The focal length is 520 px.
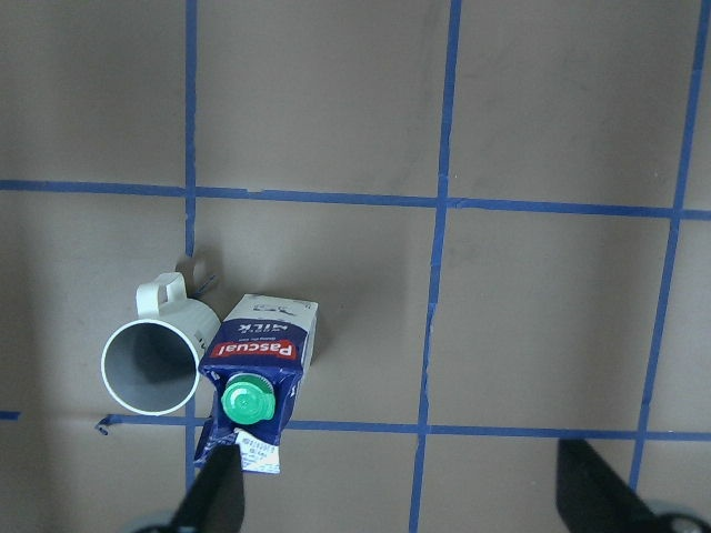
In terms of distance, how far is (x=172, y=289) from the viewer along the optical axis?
47.4 cm

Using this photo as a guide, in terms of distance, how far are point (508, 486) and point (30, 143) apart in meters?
0.60

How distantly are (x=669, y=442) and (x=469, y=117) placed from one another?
16.27 inches

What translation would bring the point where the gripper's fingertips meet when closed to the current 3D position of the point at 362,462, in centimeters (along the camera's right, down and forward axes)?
(-0.6, 15.3, 39.6)

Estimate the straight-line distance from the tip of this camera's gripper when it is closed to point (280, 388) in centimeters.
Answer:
19.8

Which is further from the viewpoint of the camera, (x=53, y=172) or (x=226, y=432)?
(x=53, y=172)

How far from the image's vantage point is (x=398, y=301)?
52.5 centimetres

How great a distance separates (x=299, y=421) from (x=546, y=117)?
0.40 metres

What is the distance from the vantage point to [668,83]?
49.3cm

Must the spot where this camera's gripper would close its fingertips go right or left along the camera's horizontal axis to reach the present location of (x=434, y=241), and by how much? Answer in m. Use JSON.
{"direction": "right", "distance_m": 0.065}

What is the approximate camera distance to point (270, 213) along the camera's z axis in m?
0.51

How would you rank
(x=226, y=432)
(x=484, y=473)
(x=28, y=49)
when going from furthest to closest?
(x=484, y=473)
(x=28, y=49)
(x=226, y=432)

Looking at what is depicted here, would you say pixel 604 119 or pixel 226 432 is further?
pixel 604 119

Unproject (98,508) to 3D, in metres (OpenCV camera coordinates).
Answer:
(-0.282, 0.263, 0.559)

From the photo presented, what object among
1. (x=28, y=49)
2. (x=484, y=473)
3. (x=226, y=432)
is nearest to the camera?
(x=226, y=432)

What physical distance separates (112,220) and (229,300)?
13.6cm

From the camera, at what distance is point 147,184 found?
1.636ft

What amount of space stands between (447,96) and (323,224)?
17.0 cm

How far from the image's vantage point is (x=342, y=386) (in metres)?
0.54

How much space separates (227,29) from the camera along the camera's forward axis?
47.5 cm

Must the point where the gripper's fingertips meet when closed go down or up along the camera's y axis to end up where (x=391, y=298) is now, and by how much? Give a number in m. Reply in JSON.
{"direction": "up", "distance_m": 0.026}

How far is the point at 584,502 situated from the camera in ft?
0.42

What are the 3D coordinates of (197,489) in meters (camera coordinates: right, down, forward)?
(-0.037, 0.052, 0.120)

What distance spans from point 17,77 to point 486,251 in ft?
1.56

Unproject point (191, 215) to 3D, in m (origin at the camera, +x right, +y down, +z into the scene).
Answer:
(-0.162, -0.049, 0.505)

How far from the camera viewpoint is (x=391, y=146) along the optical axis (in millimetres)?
497

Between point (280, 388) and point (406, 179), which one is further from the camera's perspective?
point (406, 179)
